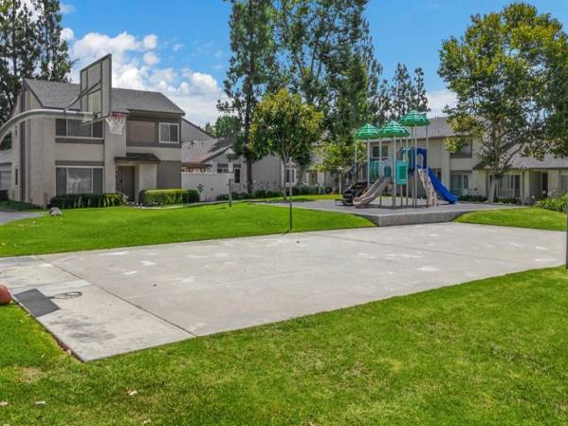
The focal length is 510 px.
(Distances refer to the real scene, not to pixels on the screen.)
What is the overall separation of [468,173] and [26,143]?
31.8 meters

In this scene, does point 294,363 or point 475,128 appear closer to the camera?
point 294,363

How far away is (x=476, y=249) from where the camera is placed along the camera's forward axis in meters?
12.7

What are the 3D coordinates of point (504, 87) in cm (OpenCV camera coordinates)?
(1424, -810, 3342)

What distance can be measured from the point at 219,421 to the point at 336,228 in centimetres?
1439

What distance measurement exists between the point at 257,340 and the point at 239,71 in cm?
3219

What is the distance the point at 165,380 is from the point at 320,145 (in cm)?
3527

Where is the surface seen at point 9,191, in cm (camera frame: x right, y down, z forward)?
(-1786, -142, 3207)

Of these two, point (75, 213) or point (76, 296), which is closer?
point (76, 296)

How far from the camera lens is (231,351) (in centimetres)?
502

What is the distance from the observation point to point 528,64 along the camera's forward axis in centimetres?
3323

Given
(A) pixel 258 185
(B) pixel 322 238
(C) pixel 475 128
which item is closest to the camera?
(B) pixel 322 238

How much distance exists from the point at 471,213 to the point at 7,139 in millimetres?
36757

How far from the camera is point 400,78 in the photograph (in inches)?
2647

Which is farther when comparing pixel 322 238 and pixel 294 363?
pixel 322 238

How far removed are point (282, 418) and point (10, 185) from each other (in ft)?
112

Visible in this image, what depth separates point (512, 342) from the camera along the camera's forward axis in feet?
18.1

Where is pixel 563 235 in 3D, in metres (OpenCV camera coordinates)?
(8.62, 0.70, 16.15)

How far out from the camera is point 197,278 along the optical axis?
8660 mm

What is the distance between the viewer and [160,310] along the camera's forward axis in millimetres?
6512

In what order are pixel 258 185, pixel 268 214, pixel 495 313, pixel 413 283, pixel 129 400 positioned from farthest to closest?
pixel 258 185 > pixel 268 214 > pixel 413 283 > pixel 495 313 > pixel 129 400

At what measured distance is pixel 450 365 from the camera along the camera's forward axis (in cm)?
482

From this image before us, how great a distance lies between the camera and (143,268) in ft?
31.6
